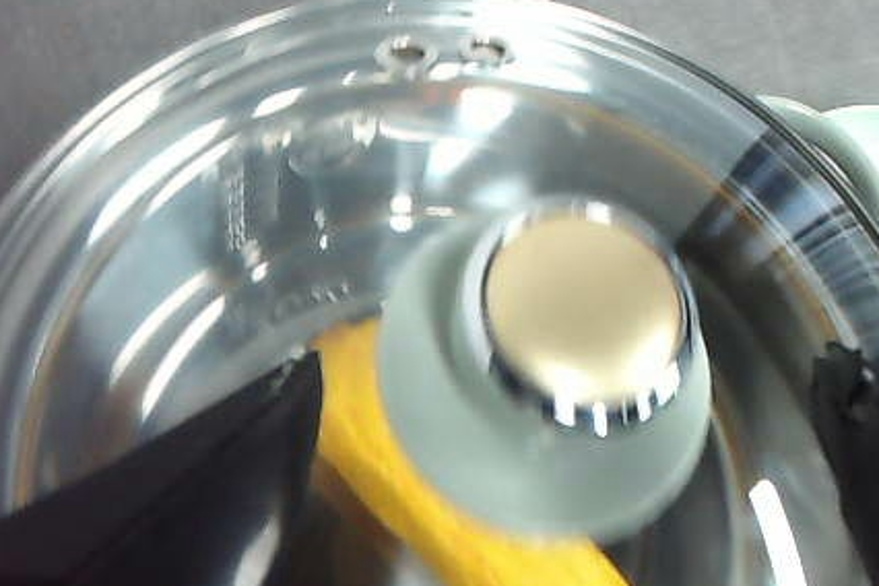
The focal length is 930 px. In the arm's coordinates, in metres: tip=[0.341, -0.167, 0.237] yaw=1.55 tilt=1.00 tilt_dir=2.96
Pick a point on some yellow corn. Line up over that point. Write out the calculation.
Yellow corn: at (496, 562)
Where the gripper would land: (498, 505)
Error right in the image: about 0.013 m
Error up in the image: about 0.009 m, after correcting for the viewing angle (in raw pixels, the point is below the landing spot)
Image right, in the arm's axes = (cos(yaw), sin(yaw)) = (cos(1.55), sin(1.55)) = (0.021, 1.000)
Image up, in the arm's axes = (-sin(yaw), cos(yaw)) = (-1.000, 0.021)
Move = error right * image right + error up * image up = 0.013 * (0.021, 1.000) + 0.009 * (-1.000, 0.021) = (-0.009, 0.013) m
Goal = tip + move = (0.341, -0.167) + (-0.009, 0.013) = (0.332, -0.154) m
Distance to move = sqrt((-0.009)^2 + 0.013^2) = 0.016 m
Lined up before moving (within 0.02 m)? 0.016 < 0.02, so yes
